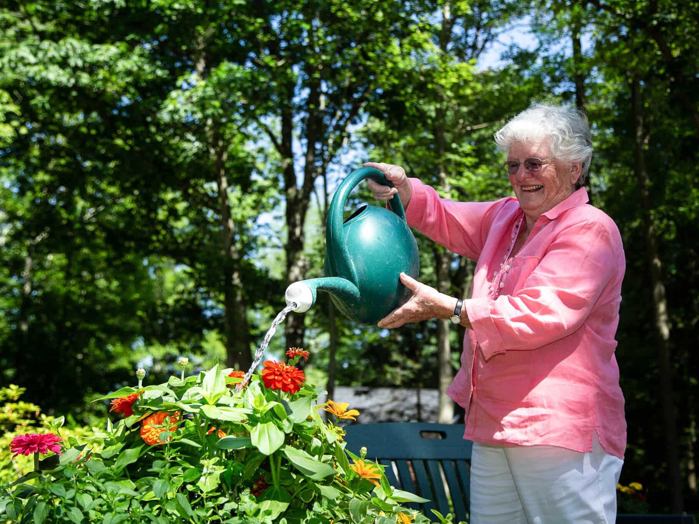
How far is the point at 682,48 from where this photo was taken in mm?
7198

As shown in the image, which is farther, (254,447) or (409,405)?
(409,405)

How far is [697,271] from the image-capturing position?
13.6 meters

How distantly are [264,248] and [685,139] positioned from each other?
8.66m

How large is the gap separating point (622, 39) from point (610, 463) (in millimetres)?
6979

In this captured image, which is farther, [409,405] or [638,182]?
[409,405]

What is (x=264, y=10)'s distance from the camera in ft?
29.2

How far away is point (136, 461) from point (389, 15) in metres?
7.85

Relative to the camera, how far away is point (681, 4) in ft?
21.1

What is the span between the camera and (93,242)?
443 inches

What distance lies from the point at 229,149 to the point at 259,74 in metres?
2.65

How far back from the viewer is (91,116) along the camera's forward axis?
30.5 feet

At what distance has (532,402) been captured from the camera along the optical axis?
169cm

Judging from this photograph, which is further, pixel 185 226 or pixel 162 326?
pixel 185 226

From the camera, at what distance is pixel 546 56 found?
10.8m

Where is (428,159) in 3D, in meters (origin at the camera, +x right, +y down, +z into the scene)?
(1.25, -1.63, 10.55)

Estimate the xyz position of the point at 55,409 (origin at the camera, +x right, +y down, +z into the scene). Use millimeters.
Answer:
(-5365, 2696, 12312)

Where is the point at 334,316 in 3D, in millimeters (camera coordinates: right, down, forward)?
(-238, 855, 10568)

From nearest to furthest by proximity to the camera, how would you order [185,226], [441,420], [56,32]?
[56,32], [441,420], [185,226]

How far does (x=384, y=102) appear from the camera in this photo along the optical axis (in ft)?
30.2

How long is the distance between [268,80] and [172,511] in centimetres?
693

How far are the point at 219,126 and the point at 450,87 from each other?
347 centimetres

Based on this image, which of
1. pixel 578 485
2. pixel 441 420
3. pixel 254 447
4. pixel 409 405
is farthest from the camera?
pixel 409 405
